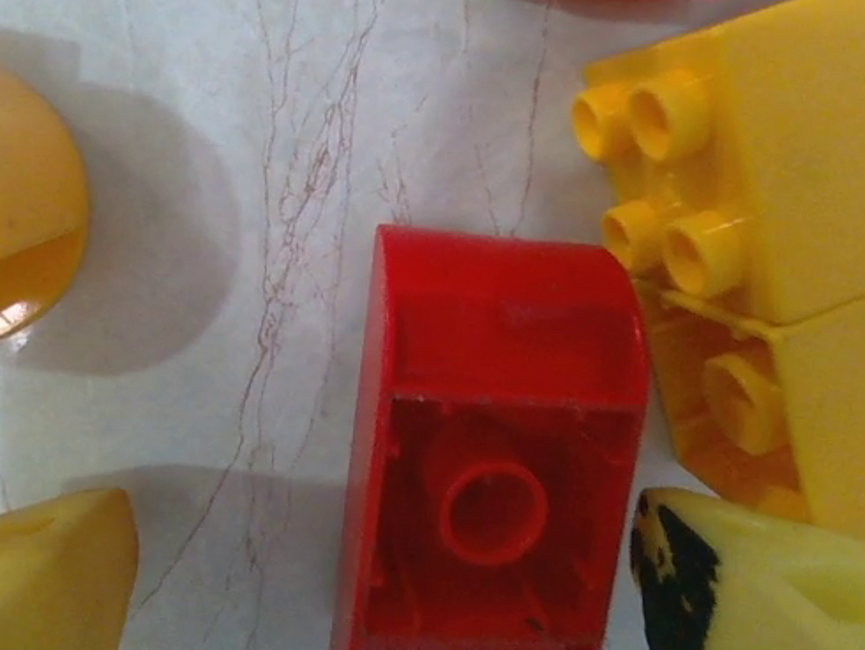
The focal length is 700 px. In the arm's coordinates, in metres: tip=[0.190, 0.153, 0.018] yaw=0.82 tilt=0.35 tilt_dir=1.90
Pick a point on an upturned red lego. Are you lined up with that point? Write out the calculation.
Upturned red lego: at (496, 458)
Spot straight below the gripper: (384, 527)
Offset right in the image: about 0.012 m
Offset up in the image: about 0.013 m
Image right, in the arm's axes = (cos(yaw), sin(yaw)) = (cos(0.82), sin(0.82)) = (0.682, 0.731)
Image up, in the arm's axes = (-sin(yaw), cos(yaw)) = (-0.731, 0.682)
Move = offset right * image right + offset up * image up = 0.012 * (0.682, 0.731) + 0.013 * (-0.731, 0.682) = (-0.001, 0.018) m
Goal = tip + move = (0.190, 0.153) + (-0.001, 0.018) = (0.189, 0.171) m
Length of the move = sqrt((-0.001)^2 + 0.018^2) = 0.018 m
Lined up (within 0.02 m)? 0.018 < 0.02, so yes
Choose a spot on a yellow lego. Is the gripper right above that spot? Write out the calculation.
Yellow lego: at (788, 191)
Spot straight below the gripper: (384, 527)
Offset right in the image: about 0.038 m
Offset up in the image: about 0.045 m
Image right, in the arm's axes = (cos(yaw), sin(yaw)) = (cos(0.82), sin(0.82)) = (0.682, 0.731)
Image up, in the arm's axes = (-sin(yaw), cos(yaw)) = (-0.731, 0.682)
Move = offset right * image right + offset up * image up = 0.038 * (0.682, 0.731) + 0.045 * (-0.731, 0.682) = (-0.007, 0.058) m
Goal = tip + move = (0.190, 0.153) + (-0.007, 0.058) = (0.183, 0.211) m
Length of the move = sqrt((-0.007)^2 + 0.058^2) = 0.058 m
Lined up (within 0.02 m)? 0.058 >= 0.02, so no
